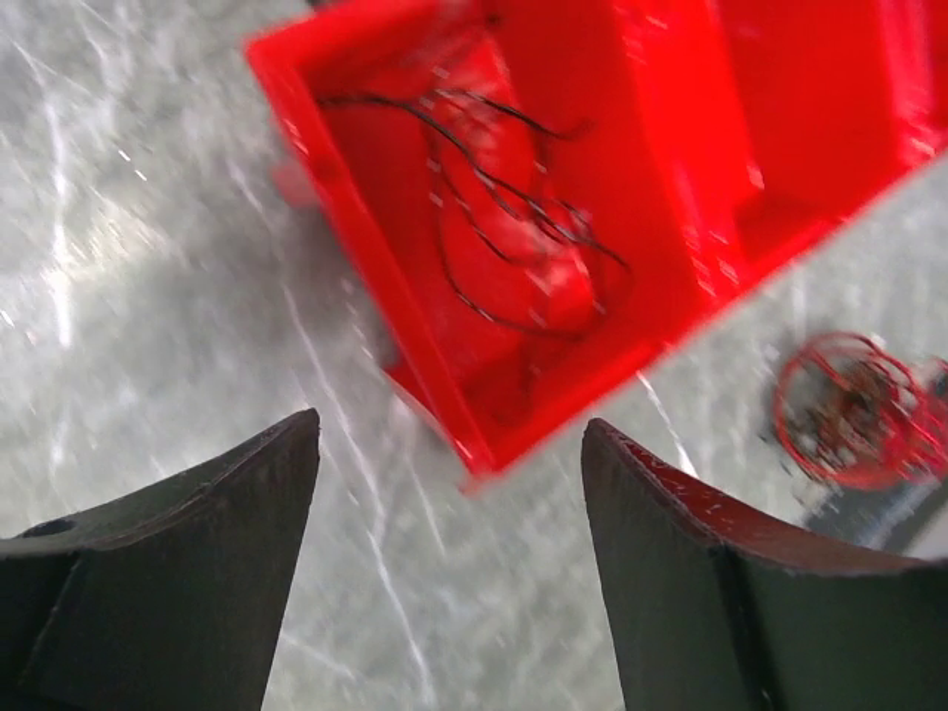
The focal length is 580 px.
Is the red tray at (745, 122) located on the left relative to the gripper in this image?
no

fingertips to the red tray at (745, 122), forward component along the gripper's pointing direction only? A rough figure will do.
21 centimeters

